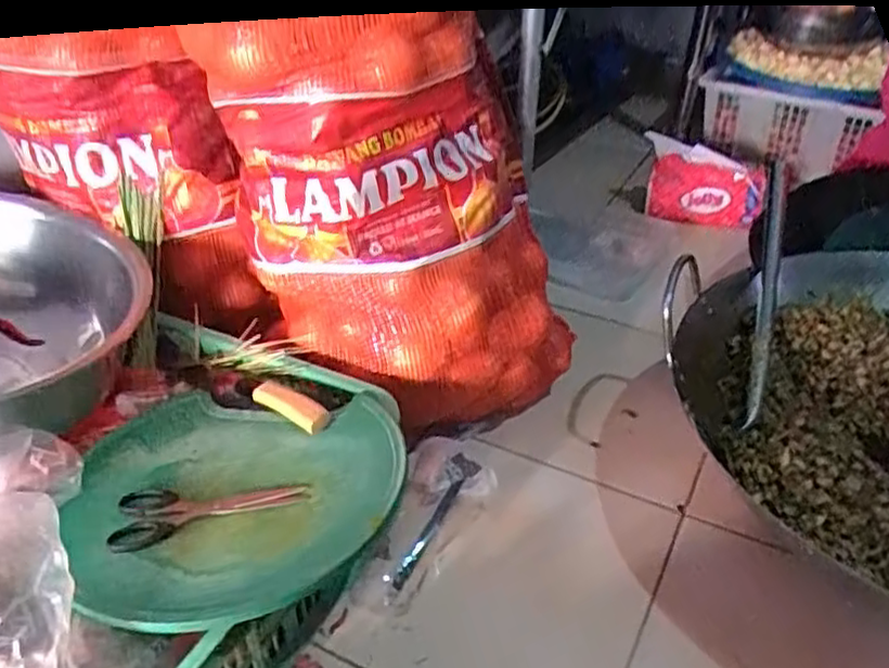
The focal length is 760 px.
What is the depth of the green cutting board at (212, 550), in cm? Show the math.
Opposite edges: (60, 511), (390, 511)
Physical size ≈ 27.4 cm
Size in pixels = 390 − 60 = 330 px
Depth = focal length × physical size ÷ size in pixels = 760 × 27.4 ÷ 330 = 63.1 cm
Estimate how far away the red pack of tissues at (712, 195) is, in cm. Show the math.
Opposite edges: (648, 182), (763, 204)
Physical size ≈ 18.4 cm
Size in pixels = √((763 − 648)² + (204 − 182)²) = 117 px
Depth = focal length × physical size ÷ size in pixels = 760 × 18.4 ÷ 117 = 119.5 cm
